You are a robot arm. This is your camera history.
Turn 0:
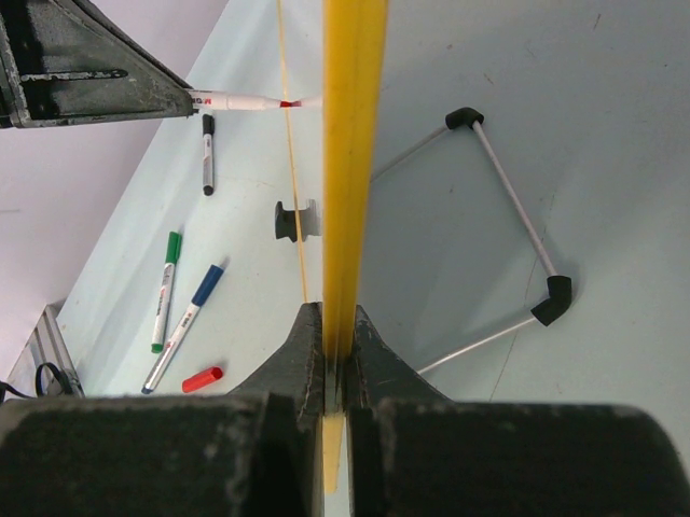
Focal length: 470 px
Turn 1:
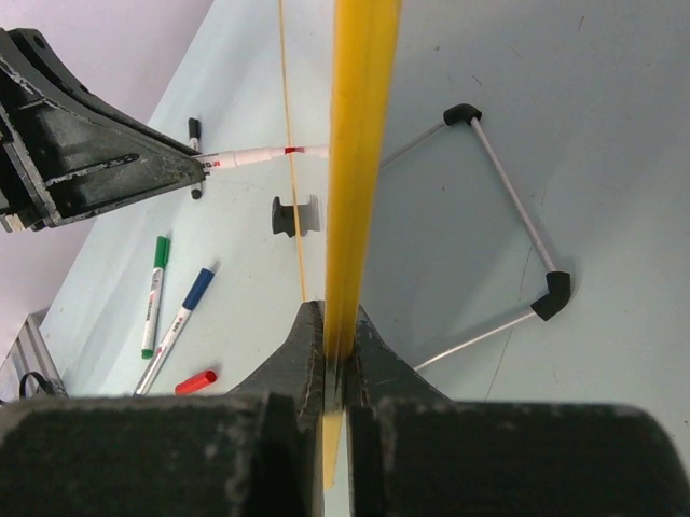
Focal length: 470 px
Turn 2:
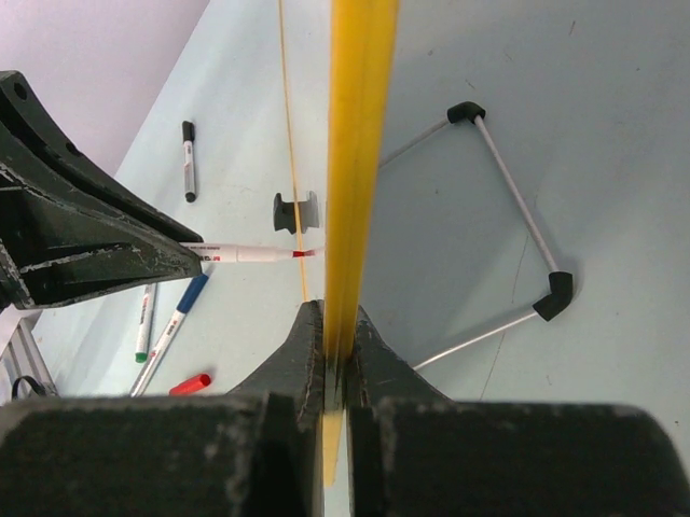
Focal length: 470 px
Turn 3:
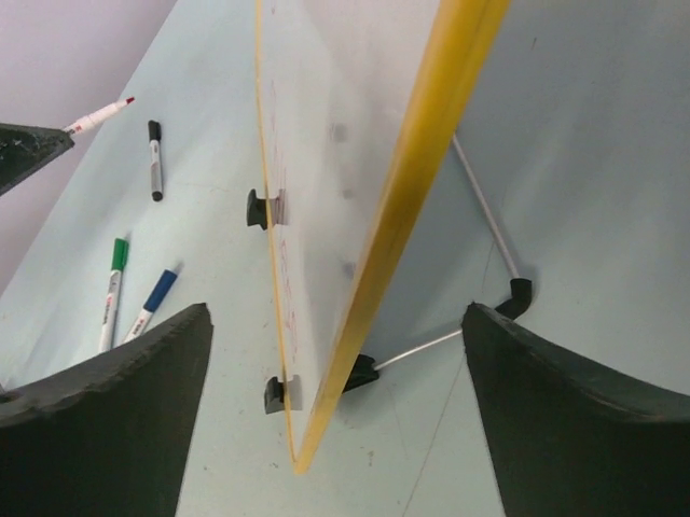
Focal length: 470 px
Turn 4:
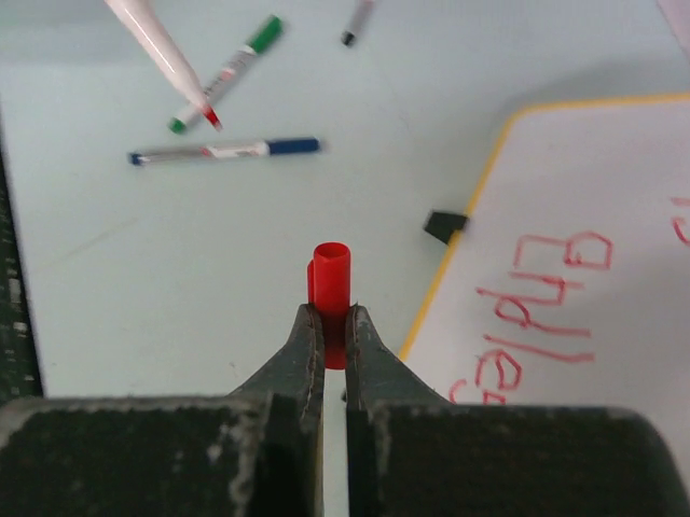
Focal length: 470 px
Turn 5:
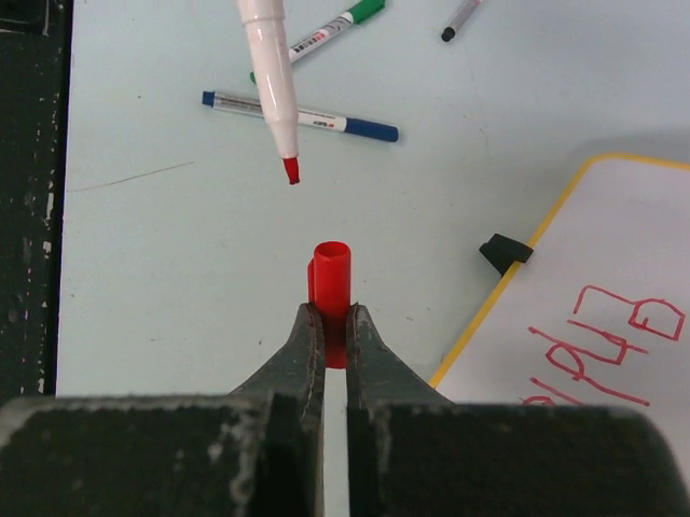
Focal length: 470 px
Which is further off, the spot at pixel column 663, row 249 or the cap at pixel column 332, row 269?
The spot at pixel column 663, row 249.

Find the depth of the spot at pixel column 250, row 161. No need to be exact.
12 inches.

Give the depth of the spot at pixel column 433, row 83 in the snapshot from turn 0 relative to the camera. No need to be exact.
13 inches.

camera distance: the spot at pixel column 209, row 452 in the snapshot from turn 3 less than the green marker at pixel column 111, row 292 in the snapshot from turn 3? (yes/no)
Yes.

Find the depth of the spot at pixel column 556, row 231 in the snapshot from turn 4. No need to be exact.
13 inches.

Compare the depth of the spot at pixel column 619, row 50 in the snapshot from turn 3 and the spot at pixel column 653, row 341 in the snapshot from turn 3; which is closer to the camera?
The spot at pixel column 653, row 341 in the snapshot from turn 3.

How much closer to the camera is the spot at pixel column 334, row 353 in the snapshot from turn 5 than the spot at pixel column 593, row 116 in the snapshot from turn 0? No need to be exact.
6 inches.

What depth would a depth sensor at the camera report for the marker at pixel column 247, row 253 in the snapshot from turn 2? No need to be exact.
10 inches.

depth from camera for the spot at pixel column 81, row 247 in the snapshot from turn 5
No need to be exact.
10 inches.

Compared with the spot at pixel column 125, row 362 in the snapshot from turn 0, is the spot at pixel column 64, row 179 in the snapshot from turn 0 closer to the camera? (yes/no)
No.

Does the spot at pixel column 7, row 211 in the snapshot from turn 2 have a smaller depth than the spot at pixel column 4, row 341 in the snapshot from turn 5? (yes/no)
Yes.

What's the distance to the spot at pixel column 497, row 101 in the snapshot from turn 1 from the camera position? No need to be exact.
11 inches.

